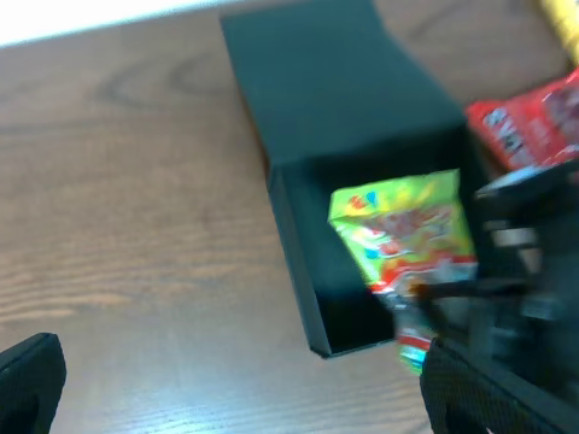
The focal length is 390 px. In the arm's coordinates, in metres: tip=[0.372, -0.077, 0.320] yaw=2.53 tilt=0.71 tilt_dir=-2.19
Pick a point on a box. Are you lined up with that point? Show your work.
Box: pixel (358, 121)
Going straight down, the gripper lands at: (236, 328)
Gap right in the picture ~ 0.122 m
Gap up in the picture ~ 0.202 m
Picture right, in the arm's axes = (cos(yaw), sin(yaw)) = (cos(2.53), sin(2.53)) = (-0.819, 0.574)
Picture up, in the arm's axes = (-sin(yaw), cos(yaw)) = (-0.574, -0.819)
Move = gap right * picture right + gap up * picture up = 0.122 * (-0.819, 0.574) + 0.202 * (-0.574, -0.819) = (-0.216, -0.095) m
New position = tip + move = (0.372, -0.077) + (-0.216, -0.095) = (0.156, -0.172) m
Distance to move = sqrt((-0.216)**2 + (-0.095)**2) = 0.236 m
Lined up (within 0.02 m)? 0.236 >= 0.02, so no
